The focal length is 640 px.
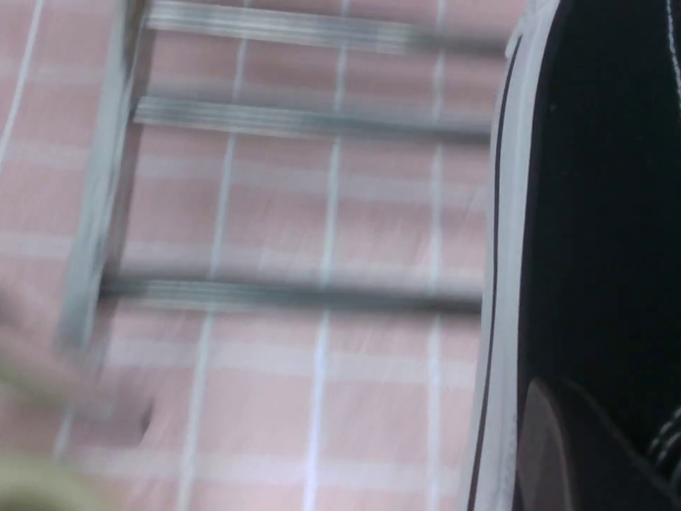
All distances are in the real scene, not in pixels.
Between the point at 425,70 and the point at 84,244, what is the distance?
0.190 metres

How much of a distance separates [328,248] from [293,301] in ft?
0.103

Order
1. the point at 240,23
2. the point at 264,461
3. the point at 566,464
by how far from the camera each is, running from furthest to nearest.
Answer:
the point at 240,23
the point at 264,461
the point at 566,464

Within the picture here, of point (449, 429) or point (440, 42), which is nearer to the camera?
point (449, 429)

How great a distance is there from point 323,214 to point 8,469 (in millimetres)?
166

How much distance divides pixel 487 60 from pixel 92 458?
0.892 feet

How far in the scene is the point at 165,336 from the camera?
0.269m

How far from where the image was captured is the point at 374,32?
0.337 metres

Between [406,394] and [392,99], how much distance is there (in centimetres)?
14.9

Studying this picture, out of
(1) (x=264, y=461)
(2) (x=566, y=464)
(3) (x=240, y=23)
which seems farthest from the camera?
(3) (x=240, y=23)

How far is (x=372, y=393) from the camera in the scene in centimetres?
27.1

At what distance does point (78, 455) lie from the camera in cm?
24.9

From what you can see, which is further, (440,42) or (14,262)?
(440,42)

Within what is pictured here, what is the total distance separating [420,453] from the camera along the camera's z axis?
26.5 cm

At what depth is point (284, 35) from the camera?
32.8cm

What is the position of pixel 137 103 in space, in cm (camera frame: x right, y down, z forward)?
(-9.7, -7.3, 30.7)

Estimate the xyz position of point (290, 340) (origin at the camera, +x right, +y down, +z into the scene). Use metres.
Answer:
(-0.021, 0.036, 0.274)

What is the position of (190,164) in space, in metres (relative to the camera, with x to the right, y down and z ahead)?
(-0.070, -0.043, 0.300)

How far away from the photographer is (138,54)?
315 mm

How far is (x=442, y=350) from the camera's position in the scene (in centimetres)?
28.3

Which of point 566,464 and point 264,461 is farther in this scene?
point 264,461

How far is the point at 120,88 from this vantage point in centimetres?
30.9
